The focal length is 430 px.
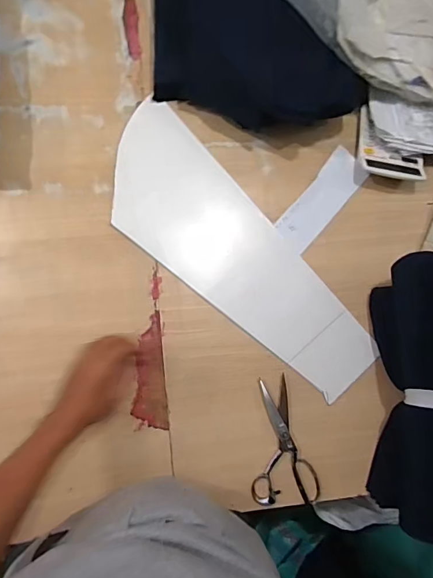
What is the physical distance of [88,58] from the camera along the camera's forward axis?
2.429 ft

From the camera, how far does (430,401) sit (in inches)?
24.48

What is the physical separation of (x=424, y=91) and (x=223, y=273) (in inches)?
18.00

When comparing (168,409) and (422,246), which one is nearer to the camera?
(168,409)

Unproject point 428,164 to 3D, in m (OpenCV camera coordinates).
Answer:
(0.377, -0.219, 0.777)

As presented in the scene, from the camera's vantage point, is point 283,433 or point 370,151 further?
point 370,151

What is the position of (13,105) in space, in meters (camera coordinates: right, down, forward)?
(-0.328, -0.295, 0.722)

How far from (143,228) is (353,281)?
0.362 metres

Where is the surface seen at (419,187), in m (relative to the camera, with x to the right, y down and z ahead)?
(0.364, -0.180, 0.780)

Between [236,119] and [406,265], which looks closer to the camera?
[406,265]

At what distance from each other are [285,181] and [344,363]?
32.9cm

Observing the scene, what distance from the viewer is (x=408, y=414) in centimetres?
61.6

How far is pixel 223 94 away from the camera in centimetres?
75.6

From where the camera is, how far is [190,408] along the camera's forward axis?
2.278ft

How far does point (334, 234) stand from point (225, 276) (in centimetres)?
20.2

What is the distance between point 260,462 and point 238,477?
44mm

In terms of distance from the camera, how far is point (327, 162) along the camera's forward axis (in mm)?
769

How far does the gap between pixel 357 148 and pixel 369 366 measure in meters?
0.382

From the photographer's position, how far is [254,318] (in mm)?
733

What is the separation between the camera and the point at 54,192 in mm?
712

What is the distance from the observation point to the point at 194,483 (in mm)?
678
